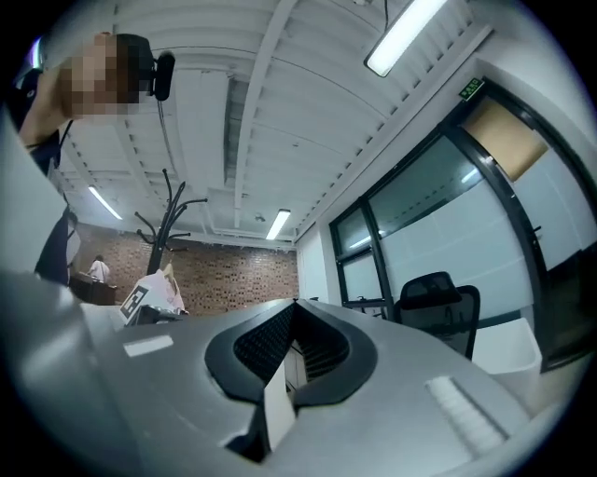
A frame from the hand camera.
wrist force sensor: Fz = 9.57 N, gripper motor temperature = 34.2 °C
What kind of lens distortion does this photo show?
Strong fisheye distortion
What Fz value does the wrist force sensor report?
9.57 N
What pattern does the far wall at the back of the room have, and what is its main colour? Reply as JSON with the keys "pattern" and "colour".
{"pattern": "brick", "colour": "brown"}
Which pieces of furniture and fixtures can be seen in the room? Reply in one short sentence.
There is a black office chair, a branching coat rack, ceiling lights and glass panels with dark frames.
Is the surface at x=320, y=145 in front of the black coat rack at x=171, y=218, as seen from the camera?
Nope.
